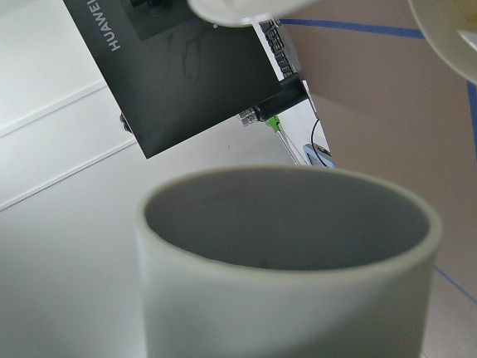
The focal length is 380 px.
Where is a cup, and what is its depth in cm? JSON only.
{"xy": [297, 262], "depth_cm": 14.1}
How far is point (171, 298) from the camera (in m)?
0.086
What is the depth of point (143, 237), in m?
0.095
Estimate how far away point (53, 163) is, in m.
2.565
